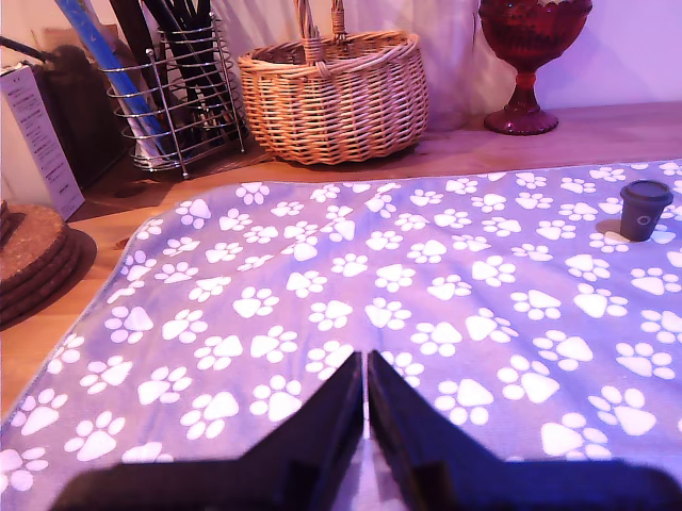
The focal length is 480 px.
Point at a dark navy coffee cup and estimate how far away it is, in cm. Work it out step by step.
Location: (647, 197)
Edge pixels: (646, 180), (646, 240)
Span in pixels = 240 - 180 = 60 px
Actual span ≈ 4.7 cm
Depth = focal length * actual span / span in pixels = 480 * 4.7 / 60 = 37.6 cm
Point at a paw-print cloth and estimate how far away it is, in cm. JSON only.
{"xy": [496, 286], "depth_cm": 35.7}
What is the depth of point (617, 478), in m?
0.053
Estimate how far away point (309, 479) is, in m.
0.060
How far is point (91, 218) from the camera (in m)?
0.517
